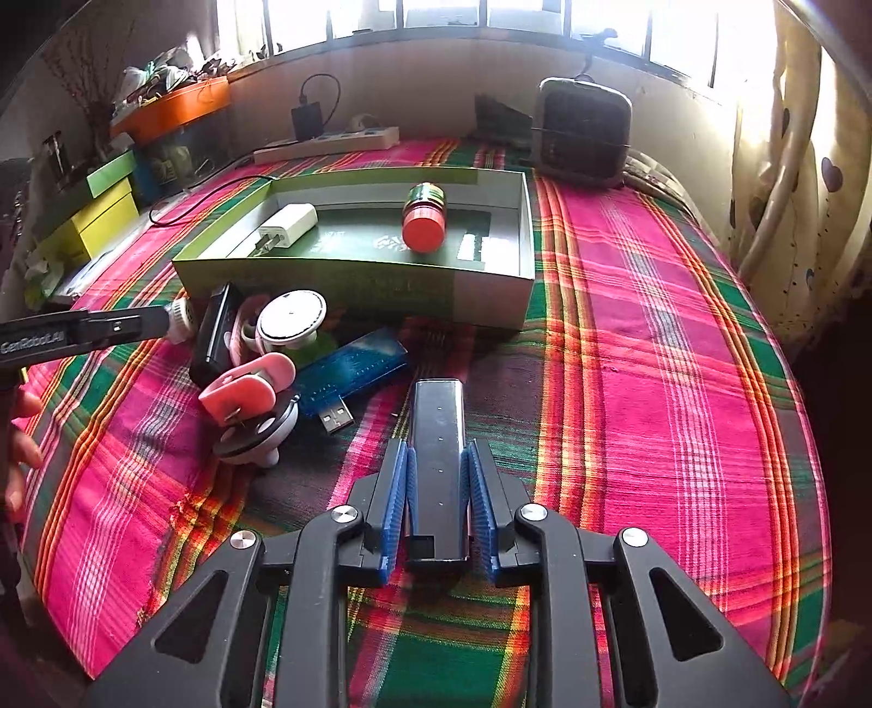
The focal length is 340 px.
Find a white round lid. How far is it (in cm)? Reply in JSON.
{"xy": [292, 321], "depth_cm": 13.9}
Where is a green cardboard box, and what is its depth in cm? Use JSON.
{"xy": [349, 278], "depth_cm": 16.5}
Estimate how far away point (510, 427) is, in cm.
13.8
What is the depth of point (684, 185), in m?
0.411
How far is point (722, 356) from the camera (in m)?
0.160
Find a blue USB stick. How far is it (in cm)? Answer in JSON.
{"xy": [355, 368], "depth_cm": 14.2}
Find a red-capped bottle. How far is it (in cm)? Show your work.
Position in the image: (424, 218)
Opposite edges: (401, 218), (446, 218)
Span in pixels = 446 - 401 = 45 px
Physical span ≈ 2.8 cm
Depth = focal length · physical span / span in pixels = 340 · 2.8 / 45 = 21.2 cm
